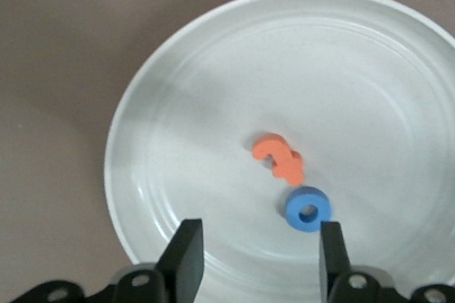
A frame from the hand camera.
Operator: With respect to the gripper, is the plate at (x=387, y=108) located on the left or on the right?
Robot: That's right.
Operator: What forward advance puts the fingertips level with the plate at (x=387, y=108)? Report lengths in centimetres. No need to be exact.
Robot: Approximately 7 centimetres.
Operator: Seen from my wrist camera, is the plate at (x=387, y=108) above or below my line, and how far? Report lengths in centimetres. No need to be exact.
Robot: Go 4 centimetres up.
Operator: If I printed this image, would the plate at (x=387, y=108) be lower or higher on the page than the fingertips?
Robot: The plate at (x=387, y=108) is higher in the image.
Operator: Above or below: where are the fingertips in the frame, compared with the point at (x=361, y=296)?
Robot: In the frame, the fingertips are above the point at (x=361, y=296).
